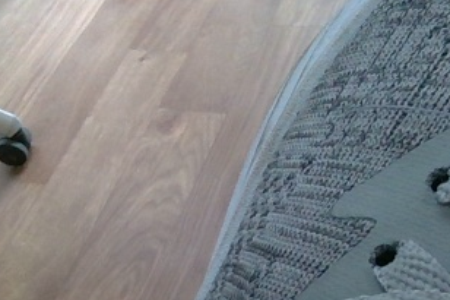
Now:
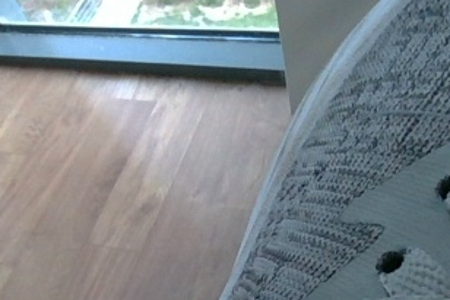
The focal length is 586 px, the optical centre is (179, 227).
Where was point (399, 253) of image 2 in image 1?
on the gripper
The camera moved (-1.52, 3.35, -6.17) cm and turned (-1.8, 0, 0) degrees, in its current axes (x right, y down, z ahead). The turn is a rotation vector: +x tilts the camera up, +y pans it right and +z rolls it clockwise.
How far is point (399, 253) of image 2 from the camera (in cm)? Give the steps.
In image 1: it moves with the camera, so can't triangulate
Depth by eye ≈ 8.1 cm
